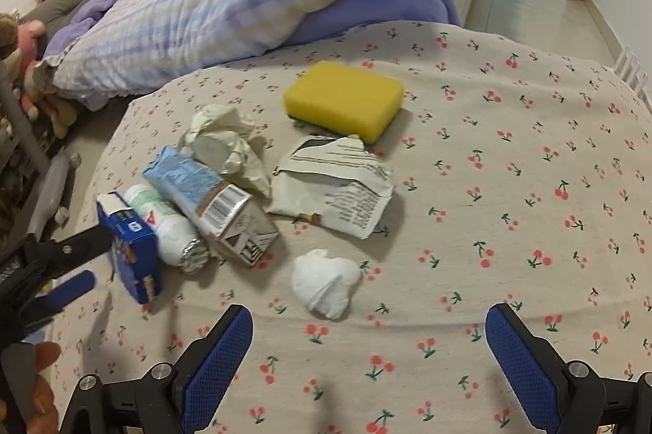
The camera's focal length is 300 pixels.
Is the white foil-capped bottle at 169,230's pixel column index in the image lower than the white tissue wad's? yes
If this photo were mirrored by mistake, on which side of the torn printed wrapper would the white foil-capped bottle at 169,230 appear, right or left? right
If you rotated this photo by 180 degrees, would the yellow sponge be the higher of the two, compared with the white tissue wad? no
